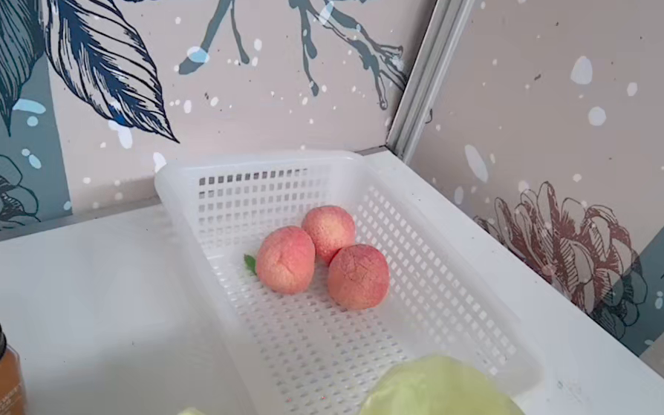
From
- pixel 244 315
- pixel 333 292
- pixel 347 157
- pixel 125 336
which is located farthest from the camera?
pixel 347 157

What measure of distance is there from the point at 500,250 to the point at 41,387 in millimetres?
618

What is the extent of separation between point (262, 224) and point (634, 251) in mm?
526

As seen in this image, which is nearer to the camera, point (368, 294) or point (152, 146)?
point (368, 294)

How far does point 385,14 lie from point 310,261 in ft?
1.49

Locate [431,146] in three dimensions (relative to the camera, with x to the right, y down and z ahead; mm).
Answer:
(180, -97, 931)

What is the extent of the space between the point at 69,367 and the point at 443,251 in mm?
371

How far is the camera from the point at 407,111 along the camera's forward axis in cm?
93.4

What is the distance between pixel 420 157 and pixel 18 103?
0.65 metres

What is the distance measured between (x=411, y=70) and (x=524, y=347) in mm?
587

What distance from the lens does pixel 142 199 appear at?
2.149 ft

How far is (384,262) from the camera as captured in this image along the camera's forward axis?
538mm

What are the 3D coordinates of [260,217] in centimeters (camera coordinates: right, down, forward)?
(-8.3, 1.3, 58.0)

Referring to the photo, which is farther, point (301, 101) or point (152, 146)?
point (301, 101)

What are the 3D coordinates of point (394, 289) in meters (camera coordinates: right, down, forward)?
(0.071, 0.090, 0.566)

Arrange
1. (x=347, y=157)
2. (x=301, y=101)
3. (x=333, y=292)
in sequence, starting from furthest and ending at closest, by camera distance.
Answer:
(x=301, y=101) > (x=347, y=157) > (x=333, y=292)

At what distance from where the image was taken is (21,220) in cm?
55.4

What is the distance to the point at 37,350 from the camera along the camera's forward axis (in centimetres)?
41.9

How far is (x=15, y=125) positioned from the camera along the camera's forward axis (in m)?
0.52

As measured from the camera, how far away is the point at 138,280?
0.51 metres

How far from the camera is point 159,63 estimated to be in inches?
23.53

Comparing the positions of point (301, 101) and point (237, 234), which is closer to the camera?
point (237, 234)

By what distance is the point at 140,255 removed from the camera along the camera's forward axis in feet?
1.77
